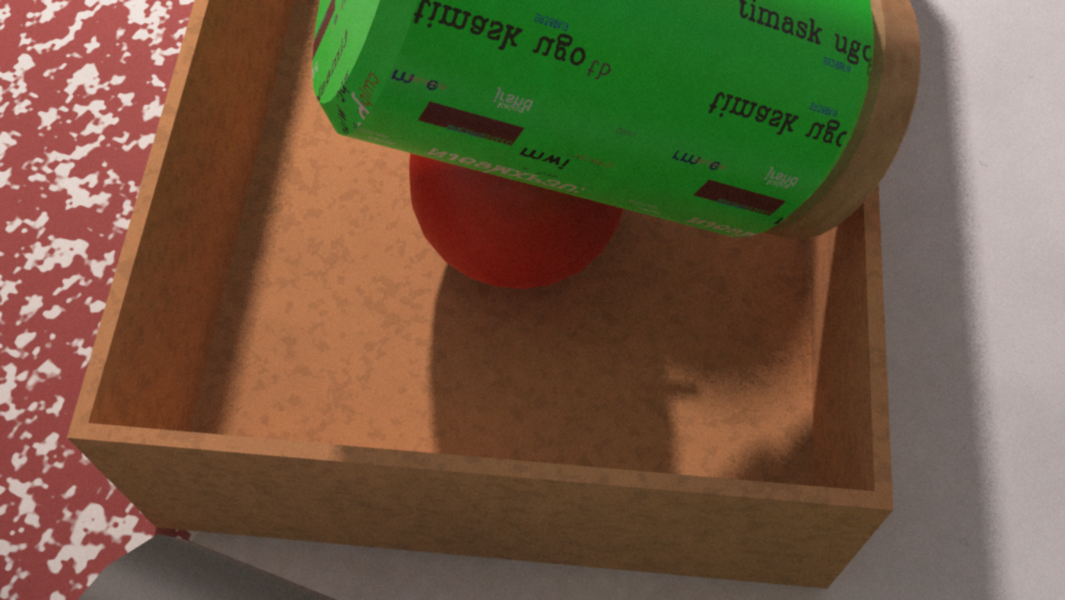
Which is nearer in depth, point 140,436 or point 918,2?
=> point 140,436
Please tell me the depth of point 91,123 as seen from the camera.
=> 42.8 centimeters
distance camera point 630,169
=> 28.1 centimeters
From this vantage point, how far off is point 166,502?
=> 33.5 centimeters
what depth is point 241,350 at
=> 38.2 centimeters
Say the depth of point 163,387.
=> 34.5 centimeters
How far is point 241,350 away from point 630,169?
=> 16.1 centimeters
